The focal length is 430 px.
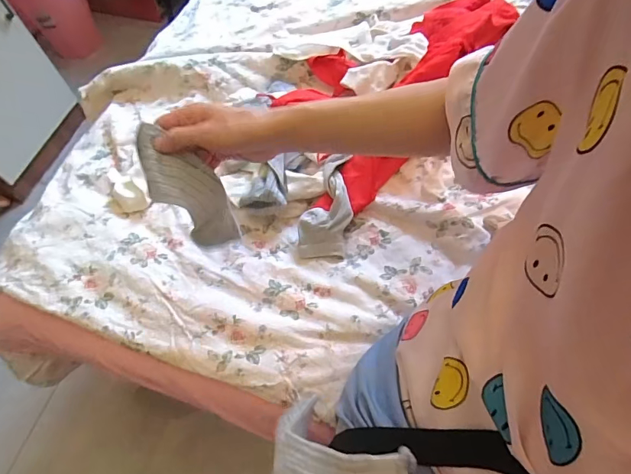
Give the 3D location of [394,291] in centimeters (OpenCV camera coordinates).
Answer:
(11.0, 7.6, 59.4)

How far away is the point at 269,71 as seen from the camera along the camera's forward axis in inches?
31.42

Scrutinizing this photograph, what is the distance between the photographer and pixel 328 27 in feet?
2.87

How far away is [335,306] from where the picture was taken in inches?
22.98

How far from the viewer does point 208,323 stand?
0.57m

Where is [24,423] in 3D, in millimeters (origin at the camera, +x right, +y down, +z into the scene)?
(-787, 504, 1150)

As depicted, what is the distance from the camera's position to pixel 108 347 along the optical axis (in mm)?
583

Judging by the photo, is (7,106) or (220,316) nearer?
(220,316)

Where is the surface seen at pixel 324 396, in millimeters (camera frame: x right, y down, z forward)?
(11, 203, 542)

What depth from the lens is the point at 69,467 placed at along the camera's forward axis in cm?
111.7

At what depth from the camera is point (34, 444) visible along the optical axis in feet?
3.73

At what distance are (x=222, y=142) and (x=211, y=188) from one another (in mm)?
53

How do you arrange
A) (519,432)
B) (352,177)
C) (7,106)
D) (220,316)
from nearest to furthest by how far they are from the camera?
(519,432)
(220,316)
(352,177)
(7,106)

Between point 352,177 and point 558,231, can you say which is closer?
point 558,231

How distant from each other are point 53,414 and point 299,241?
1017mm

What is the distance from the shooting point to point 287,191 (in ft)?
2.10

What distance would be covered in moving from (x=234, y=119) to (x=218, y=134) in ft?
0.07

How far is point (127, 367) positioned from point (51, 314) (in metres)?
0.14

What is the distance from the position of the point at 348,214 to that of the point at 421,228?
0.11 meters

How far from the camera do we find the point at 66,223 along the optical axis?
670mm

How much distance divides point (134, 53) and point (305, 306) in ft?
5.75

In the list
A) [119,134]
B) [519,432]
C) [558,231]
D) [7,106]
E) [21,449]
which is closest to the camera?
[558,231]

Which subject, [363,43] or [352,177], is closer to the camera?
[352,177]
